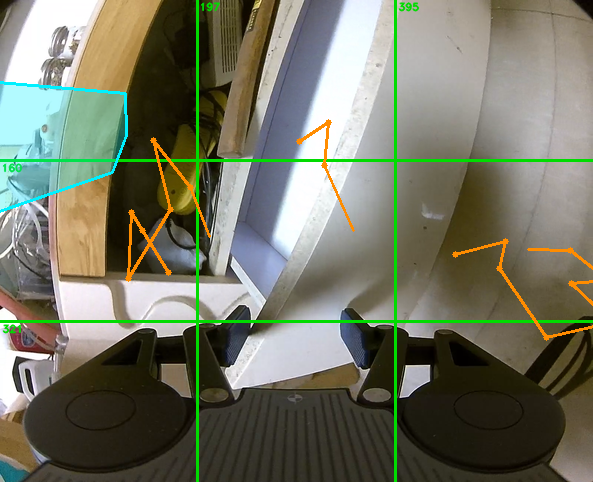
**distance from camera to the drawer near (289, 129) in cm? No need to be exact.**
32 centimetres

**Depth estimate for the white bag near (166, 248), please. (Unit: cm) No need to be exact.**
28 centimetres

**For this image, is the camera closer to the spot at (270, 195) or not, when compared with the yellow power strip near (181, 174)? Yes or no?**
no

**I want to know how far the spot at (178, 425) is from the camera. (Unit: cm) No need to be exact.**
5 centimetres

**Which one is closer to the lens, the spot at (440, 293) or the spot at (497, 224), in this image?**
the spot at (497, 224)

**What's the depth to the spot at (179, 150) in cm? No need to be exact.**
26 centimetres

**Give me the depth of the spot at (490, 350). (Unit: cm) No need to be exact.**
20 centimetres

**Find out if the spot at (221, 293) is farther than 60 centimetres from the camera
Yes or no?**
no

